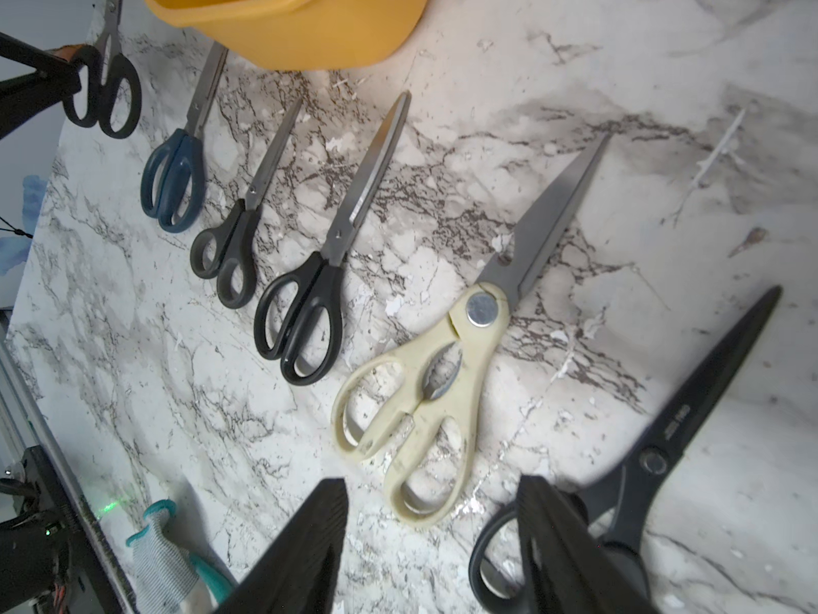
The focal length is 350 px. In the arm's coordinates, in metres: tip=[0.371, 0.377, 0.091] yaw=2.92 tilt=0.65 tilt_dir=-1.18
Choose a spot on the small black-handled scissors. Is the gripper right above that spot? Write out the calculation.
Small black-handled scissors: pixel (233, 235)
Spot straight below the gripper: (485, 426)
Error right in the image ≈ -0.166 m
Error up in the image ≈ 0.100 m
Image right, in the arm's axes = (cos(yaw), sin(yaw)) = (cos(2.92), sin(2.92)) = (-0.976, 0.220)
Image up, in the arm's axes = (-sin(yaw), cos(yaw)) = (-0.220, -0.976)
Move = error right · image right + error up · image up = -0.166 · (-0.976, 0.220) + 0.100 · (-0.220, -0.976) = (0.140, -0.134) m
Goal = tip + move = (0.371, 0.377) + (0.140, -0.134) = (0.511, 0.243) m
Length of the move = √(0.140² + (-0.134)²) = 0.194 m
Lined up (within 0.02 m)? 0.194 ≥ 0.02, so no
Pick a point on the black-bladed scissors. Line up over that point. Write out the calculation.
Black-bladed scissors: pixel (625, 491)
Spot straight below the gripper: (485, 426)
Error right in the image ≈ 0.058 m
Error up in the image ≈ -0.017 m
Image right, in the arm's axes = (cos(yaw), sin(yaw)) = (cos(2.92), sin(2.92)) = (-0.976, 0.220)
Image up, in the arm's axes = (-sin(yaw), cos(yaw)) = (-0.220, -0.976)
Move = error right · image right + error up · image up = 0.058 · (-0.976, 0.220) + (-0.017) · (-0.220, -0.976) = (-0.053, 0.029) m
Goal = tip + move = (0.371, 0.377) + (-0.053, 0.029) = (0.318, 0.406) m
Length of the move = √((-0.053)² + 0.029²) = 0.060 m
Lined up before the move (within 0.02 m)? 0.060 ≥ 0.02, so no
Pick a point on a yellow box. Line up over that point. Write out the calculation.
Yellow box: pixel (288, 35)
Spot straight below the gripper: (485, 426)
Error right in the image ≈ -0.078 m
Error up in the image ≈ 0.169 m
Image right, in the arm's axes = (cos(yaw), sin(yaw)) = (cos(2.92), sin(2.92)) = (-0.976, 0.220)
Image up, in the arm's axes = (-sin(yaw), cos(yaw)) = (-0.220, -0.976)
Move = error right · image right + error up · image up = -0.078 · (-0.976, 0.220) + 0.169 · (-0.220, -0.976) = (0.039, -0.182) m
Goal = tip + move = (0.371, 0.377) + (0.039, -0.182) = (0.410, 0.195) m
Length of the move = √(0.039² + (-0.182)²) = 0.186 m
Lined up before the move (within 0.02 m)? 0.186 ≥ 0.02, so no
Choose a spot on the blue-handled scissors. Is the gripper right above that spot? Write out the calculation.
Blue-handled scissors: pixel (175, 158)
Spot straight below the gripper: (485, 426)
Error right in the image ≈ -0.224 m
Error up in the image ≈ 0.158 m
Image right, in the arm's axes = (cos(yaw), sin(yaw)) = (cos(2.92), sin(2.92)) = (-0.976, 0.220)
Image up, in the arm's axes = (-sin(yaw), cos(yaw)) = (-0.220, -0.976)
Move = error right · image right + error up · image up = -0.224 · (-0.976, 0.220) + 0.158 · (-0.220, -0.976) = (0.184, -0.203) m
Goal = tip + move = (0.371, 0.377) + (0.184, -0.203) = (0.555, 0.174) m
Length of the move = √(0.184² + (-0.203)²) = 0.274 m
Lined up (within 0.02 m)? 0.274 ≥ 0.02, so no
